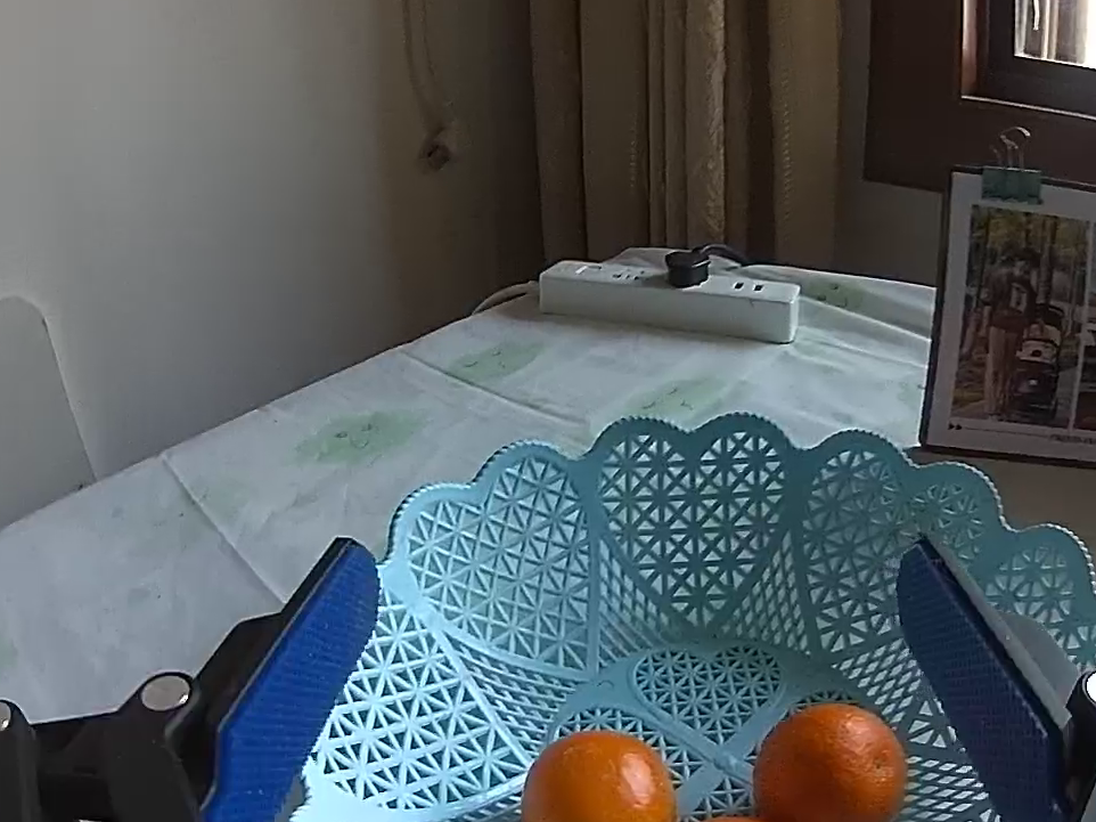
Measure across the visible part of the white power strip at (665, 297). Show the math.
Real size ≈ 18.8 cm
Endpoints: (538, 281), (797, 314)
Apparent size = √((797 - 538)² + (314 - 281)²) = 261 px
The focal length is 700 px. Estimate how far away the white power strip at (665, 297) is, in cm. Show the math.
Depth = focal length · real size / apparent size = 700 · 18.8 / 261 = 50.4 cm
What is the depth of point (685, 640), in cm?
22.1
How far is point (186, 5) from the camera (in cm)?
48.7
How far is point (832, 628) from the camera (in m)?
0.21
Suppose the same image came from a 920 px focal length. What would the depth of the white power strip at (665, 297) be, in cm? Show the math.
Depth = focal length · real size / apparent size = 920 · 18.8 / 261 = 66.3 cm
